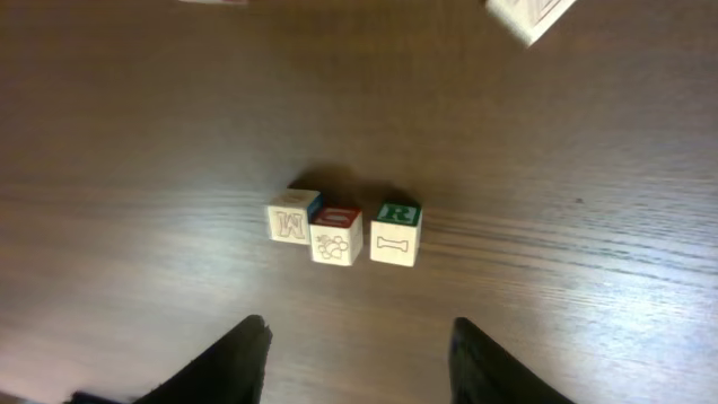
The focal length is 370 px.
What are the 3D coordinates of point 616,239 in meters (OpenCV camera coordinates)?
(0.160, 0.023, 0.227)

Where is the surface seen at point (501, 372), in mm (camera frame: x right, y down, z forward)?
(25, 30, 65)

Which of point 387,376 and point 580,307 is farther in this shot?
point 387,376

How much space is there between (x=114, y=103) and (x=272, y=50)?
0.152 metres

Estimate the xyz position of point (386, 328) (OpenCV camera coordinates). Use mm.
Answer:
(24, 108, 312)

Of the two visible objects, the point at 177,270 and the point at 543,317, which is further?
the point at 177,270

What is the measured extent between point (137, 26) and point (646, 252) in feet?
1.217

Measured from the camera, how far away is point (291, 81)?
0.242 m

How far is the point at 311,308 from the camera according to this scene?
32.7 cm

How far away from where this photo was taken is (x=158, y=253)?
353 millimetres

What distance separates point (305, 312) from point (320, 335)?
28 millimetres

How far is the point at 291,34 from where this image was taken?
22.9 cm

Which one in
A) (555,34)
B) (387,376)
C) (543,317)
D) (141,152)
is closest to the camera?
(555,34)

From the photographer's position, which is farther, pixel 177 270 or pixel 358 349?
pixel 177 270

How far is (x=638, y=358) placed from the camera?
0.257 metres

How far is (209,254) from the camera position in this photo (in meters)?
0.334

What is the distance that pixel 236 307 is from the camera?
0.355m

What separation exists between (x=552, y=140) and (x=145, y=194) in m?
0.325

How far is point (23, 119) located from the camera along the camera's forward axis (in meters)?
0.327

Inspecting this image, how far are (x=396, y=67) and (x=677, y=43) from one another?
140mm

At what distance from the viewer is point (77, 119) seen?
309mm

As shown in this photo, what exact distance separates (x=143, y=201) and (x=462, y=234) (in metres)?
0.277

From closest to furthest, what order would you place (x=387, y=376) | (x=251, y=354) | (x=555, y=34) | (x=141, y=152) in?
(x=251, y=354) → (x=555, y=34) → (x=141, y=152) → (x=387, y=376)
